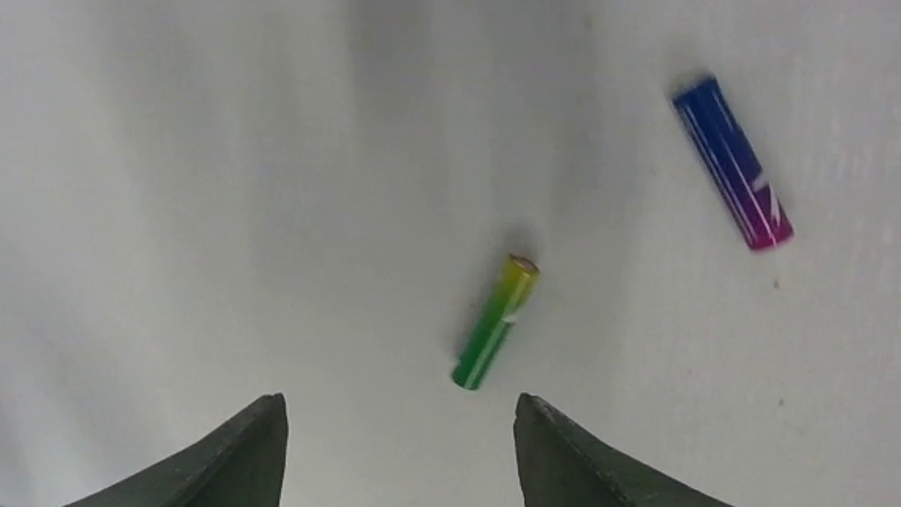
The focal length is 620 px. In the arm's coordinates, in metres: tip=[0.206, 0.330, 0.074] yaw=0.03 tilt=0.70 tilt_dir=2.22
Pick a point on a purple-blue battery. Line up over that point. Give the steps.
Purple-blue battery: pixel (718, 135)
Spot straight below the gripper: (470, 351)
Error right in the image: about 0.061 m
Error up in the image: about 0.063 m
Image right, in the arm's axes = (cos(yaw), sin(yaw)) = (cos(0.03), sin(0.03)) = (1.000, 0.030)
Image up, in the arm's axes = (-sin(yaw), cos(yaw)) = (-0.030, 1.000)
Move = error right * image right + error up * image up = 0.061 * (1.000, 0.030) + 0.063 * (-0.030, 1.000) = (0.059, 0.065) m
Goal = tip + move = (0.206, 0.330) + (0.059, 0.065) = (0.265, 0.395) m
Length of the move = sqrt(0.059^2 + 0.065^2) = 0.088 m
Already lined up (within 0.02 m)? 0.088 >= 0.02, so no
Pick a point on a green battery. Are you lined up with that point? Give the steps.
Green battery: pixel (518, 275)
Spot straight below the gripper: (470, 351)
Error right in the image: about 0.014 m
Error up in the image: about 0.026 m
Image right, in the arm's axes = (cos(yaw), sin(yaw)) = (cos(0.03), sin(0.03)) = (1.000, 0.030)
Image up, in the arm's axes = (-sin(yaw), cos(yaw)) = (-0.030, 1.000)
Move = error right * image right + error up * image up = 0.014 * (1.000, 0.030) + 0.026 * (-0.030, 1.000) = (0.013, 0.026) m
Goal = tip + move = (0.206, 0.330) + (0.013, 0.026) = (0.219, 0.356) m
Length of the move = sqrt(0.013^2 + 0.026^2) = 0.029 m
Lined up (within 0.02 m)? 0.029 >= 0.02, so no
